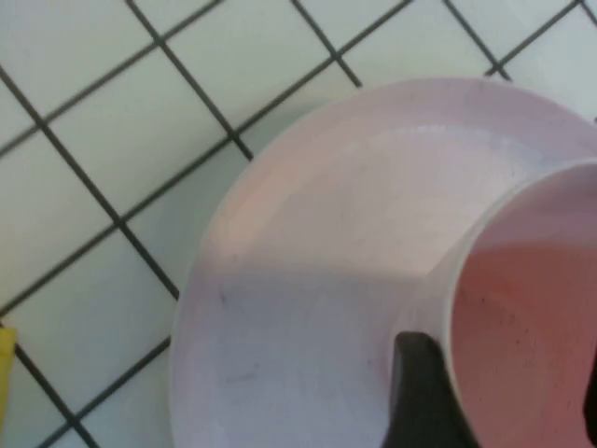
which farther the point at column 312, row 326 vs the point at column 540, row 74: The point at column 540, row 74
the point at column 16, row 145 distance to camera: 0.21 m
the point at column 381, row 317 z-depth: 0.22 m
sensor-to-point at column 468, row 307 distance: 0.21 m
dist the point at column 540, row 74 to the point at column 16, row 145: 0.22 m
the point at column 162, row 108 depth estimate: 0.23 m
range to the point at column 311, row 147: 0.22 m
